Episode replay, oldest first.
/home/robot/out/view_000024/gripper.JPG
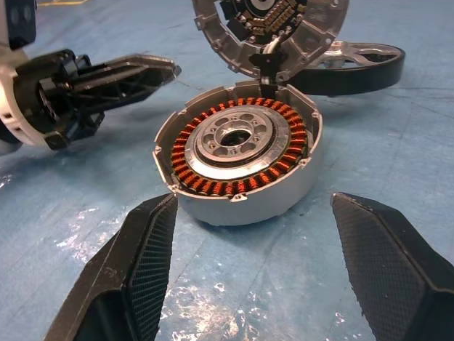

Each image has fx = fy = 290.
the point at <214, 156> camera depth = 0.15 metres.
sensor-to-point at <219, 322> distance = 0.13 metres.
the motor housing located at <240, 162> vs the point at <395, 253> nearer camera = The point at <395, 253>.
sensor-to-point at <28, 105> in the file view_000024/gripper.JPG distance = 0.19 metres.
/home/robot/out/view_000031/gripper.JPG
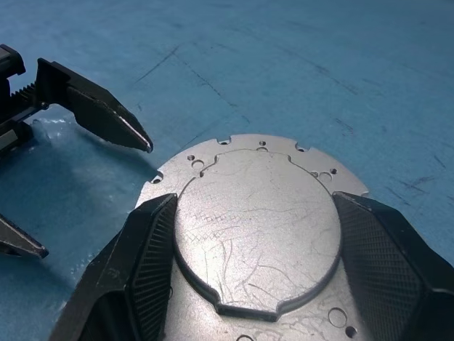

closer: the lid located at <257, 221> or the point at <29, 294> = The lid located at <257, 221>.
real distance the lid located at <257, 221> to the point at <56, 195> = 0.12 metres.
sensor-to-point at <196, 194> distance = 0.10 metres.
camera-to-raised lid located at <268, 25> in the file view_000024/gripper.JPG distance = 0.16 metres.
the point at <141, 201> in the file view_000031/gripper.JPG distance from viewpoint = 0.11 metres.
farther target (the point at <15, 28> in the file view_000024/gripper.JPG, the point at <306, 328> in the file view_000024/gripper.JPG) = The point at <15, 28> in the file view_000024/gripper.JPG.
